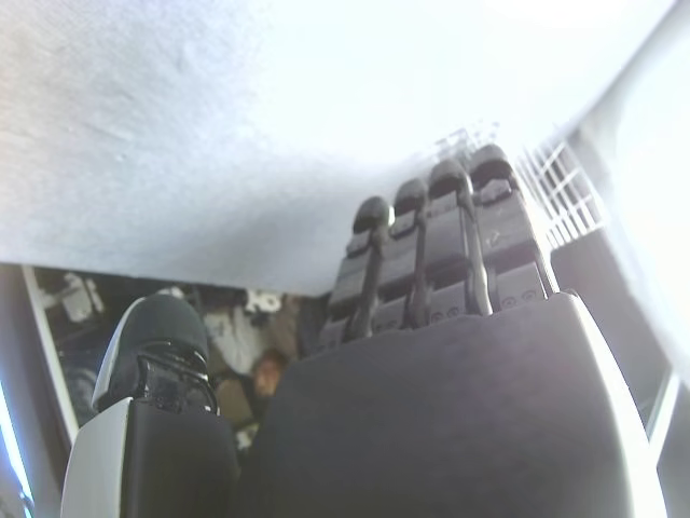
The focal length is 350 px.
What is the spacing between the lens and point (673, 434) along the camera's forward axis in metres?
0.600

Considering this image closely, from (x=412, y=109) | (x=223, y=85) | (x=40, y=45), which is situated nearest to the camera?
(x=40, y=45)

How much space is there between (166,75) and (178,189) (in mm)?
113

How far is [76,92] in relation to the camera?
0.170 metres

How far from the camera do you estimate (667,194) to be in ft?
1.653

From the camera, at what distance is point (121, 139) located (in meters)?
0.210

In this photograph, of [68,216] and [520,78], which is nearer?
[68,216]

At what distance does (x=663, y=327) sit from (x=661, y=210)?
0.739ft

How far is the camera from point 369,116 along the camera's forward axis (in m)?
0.301

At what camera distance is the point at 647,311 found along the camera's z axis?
63.6cm

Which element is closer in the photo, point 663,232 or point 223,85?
point 223,85

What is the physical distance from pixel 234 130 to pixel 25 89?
11.0 cm

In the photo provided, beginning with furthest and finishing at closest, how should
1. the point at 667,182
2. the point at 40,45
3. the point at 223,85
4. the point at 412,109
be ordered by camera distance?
the point at 667,182
the point at 412,109
the point at 223,85
the point at 40,45

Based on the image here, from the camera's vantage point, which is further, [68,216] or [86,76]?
[68,216]

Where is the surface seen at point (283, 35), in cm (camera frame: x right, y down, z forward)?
(-4.7, -13.2, 19.3)

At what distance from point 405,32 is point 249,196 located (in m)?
0.195

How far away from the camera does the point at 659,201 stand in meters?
0.521

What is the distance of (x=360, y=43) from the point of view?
0.223m

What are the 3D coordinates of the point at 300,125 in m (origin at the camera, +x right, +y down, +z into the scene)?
(-0.053, -0.115, 0.273)

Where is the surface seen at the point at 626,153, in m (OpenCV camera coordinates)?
(0.391, -0.185, 0.534)

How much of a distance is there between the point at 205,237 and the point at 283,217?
0.286ft

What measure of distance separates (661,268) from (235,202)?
0.648m

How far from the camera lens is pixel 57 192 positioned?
227 mm
